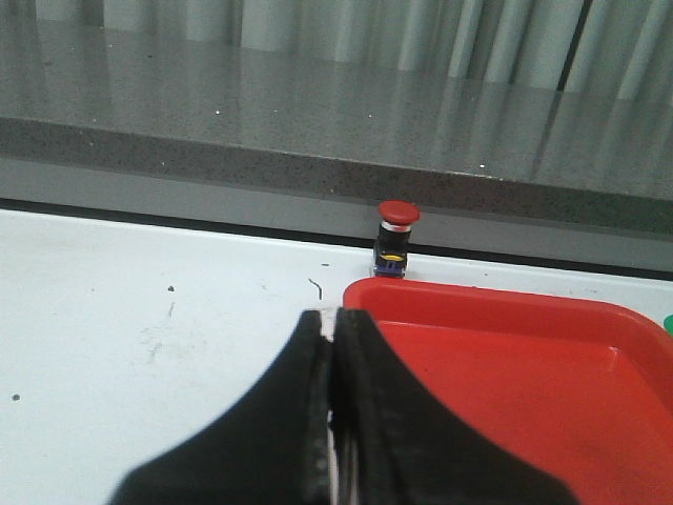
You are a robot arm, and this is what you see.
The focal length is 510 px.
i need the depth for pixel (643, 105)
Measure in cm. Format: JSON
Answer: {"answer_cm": 109.2}
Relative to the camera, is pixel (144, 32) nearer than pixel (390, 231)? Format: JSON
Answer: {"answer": false}
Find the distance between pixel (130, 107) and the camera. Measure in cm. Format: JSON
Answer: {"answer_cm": 57.2}
